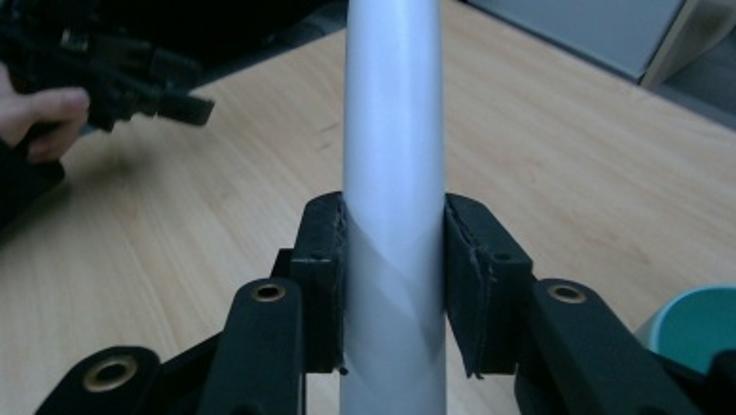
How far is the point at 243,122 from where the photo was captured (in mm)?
409

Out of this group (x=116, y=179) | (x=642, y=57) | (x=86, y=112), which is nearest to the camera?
(x=86, y=112)

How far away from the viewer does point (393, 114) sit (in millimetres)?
92

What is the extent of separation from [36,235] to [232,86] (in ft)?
0.765

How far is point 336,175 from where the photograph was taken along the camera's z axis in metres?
0.360

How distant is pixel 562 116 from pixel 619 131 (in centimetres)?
5.1

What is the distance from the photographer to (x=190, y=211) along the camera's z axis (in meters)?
0.337

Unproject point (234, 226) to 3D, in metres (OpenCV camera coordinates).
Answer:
(-0.107, 0.015, 0.325)

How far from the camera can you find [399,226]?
0.296ft

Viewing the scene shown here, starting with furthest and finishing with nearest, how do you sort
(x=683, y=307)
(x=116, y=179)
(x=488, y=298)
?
(x=116, y=179), (x=683, y=307), (x=488, y=298)

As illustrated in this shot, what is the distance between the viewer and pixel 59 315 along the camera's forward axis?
27.9cm

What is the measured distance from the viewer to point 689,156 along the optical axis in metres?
0.362

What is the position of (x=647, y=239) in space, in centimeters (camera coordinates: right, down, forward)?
(20.7, 2.4, 31.0)

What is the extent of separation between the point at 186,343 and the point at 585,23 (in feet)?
4.826

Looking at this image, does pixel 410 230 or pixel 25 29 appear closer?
pixel 410 230

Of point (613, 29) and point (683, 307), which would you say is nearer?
point (683, 307)

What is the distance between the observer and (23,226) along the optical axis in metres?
0.330

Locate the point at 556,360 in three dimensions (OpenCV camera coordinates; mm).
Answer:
(27, 22, 60)

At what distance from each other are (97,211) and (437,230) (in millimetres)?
345

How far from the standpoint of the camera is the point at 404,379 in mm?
88

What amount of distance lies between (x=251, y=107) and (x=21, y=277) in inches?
9.56

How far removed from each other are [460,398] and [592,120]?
29.4 centimetres

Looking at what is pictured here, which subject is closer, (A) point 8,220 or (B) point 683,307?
(B) point 683,307
